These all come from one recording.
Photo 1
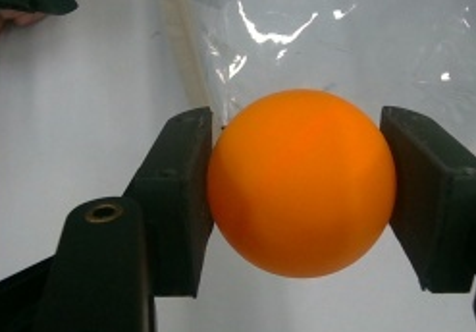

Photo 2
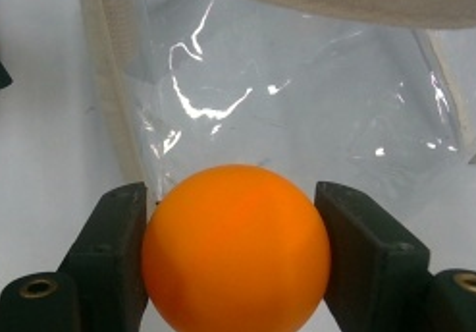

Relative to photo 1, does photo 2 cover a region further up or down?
up
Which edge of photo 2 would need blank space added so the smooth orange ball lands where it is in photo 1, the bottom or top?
bottom
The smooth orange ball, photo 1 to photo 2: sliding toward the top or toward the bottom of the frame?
toward the bottom
